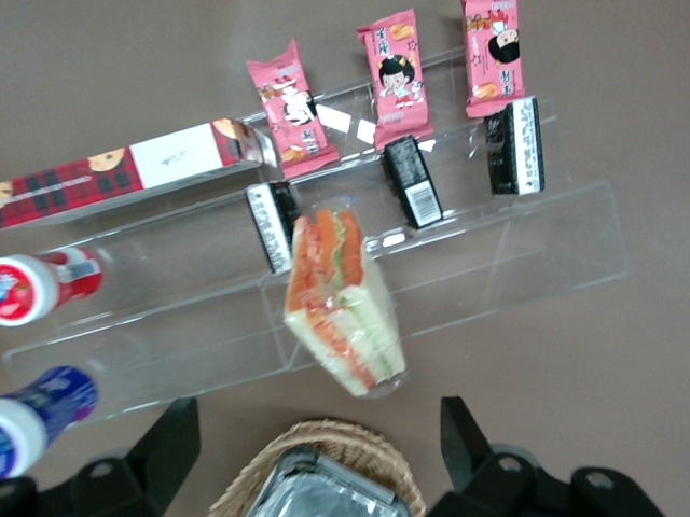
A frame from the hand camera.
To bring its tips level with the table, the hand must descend 13.1 inches.
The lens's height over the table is 18.8 inches.
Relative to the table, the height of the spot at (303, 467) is 2.5 inches.
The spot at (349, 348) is 8.7 inches above the table.
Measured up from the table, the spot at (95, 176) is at 4.4 inches.
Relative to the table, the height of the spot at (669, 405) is 0.0 inches.
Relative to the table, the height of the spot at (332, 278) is 9.4 inches.
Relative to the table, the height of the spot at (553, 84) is 0.0 inches.
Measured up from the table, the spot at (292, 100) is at 2.6 inches.
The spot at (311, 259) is 8.4 inches above the table.
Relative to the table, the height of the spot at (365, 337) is 8.9 inches.
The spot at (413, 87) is 2.6 inches above the table.
